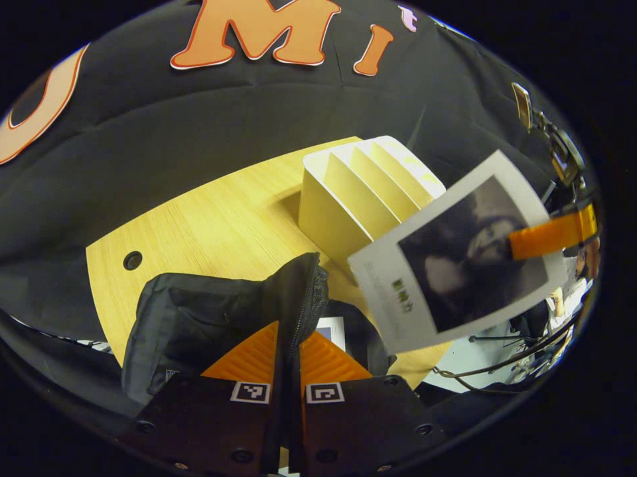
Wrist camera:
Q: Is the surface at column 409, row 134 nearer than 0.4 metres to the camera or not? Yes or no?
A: No.
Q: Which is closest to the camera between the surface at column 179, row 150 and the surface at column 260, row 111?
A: The surface at column 179, row 150.
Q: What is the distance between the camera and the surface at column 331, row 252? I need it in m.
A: 0.448 metres.
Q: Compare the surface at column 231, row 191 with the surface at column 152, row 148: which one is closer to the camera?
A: The surface at column 152, row 148.
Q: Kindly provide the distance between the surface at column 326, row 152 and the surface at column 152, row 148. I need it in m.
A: 0.374 metres.
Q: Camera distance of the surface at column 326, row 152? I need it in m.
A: 0.397 metres.
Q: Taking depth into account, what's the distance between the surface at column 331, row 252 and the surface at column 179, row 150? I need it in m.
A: 0.436 metres.
